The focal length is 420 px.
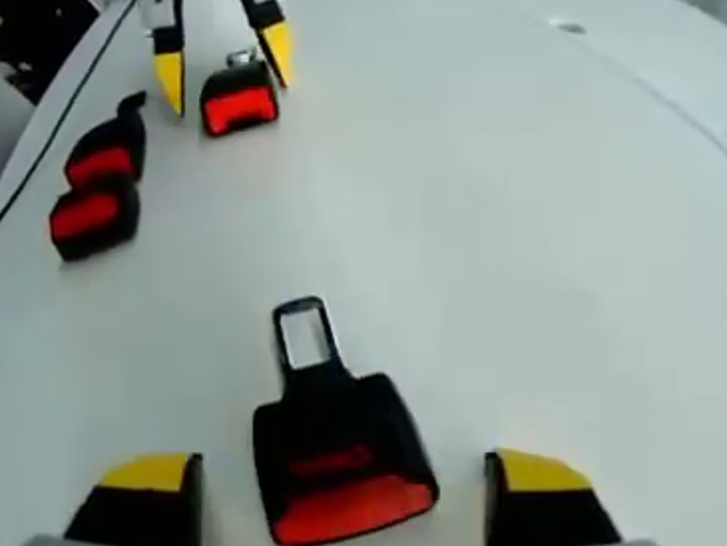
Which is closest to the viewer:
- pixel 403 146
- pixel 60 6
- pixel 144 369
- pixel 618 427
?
pixel 618 427

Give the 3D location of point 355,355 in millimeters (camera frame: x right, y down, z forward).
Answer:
(-3, 32, 159)

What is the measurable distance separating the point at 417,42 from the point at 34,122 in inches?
16.74

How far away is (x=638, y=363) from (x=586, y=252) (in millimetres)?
60

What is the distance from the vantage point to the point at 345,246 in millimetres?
192

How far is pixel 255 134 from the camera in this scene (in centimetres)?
25.8

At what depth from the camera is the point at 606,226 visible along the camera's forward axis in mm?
190

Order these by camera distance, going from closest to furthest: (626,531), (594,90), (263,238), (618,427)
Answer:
(626,531) → (618,427) → (263,238) → (594,90)

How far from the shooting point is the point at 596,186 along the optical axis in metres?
0.209

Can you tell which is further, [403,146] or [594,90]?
[594,90]

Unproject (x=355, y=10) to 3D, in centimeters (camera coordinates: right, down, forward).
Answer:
(-0.3, -29.5, 41.0)

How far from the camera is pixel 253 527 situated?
0.120 m

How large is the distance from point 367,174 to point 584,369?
0.479 ft

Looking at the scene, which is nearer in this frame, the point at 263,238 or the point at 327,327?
the point at 327,327

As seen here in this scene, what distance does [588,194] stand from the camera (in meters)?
0.205

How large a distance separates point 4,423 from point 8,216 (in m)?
0.189

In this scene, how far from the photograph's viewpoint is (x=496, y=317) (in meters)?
0.164

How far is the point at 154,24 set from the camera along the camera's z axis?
232mm

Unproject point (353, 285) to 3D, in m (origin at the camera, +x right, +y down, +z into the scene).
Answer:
(-0.004, 0.005, 0.179)

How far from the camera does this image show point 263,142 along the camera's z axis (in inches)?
9.87

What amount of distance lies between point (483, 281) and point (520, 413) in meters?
0.059

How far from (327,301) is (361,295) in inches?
0.56

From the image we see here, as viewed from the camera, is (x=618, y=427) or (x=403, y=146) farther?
(x=403, y=146)
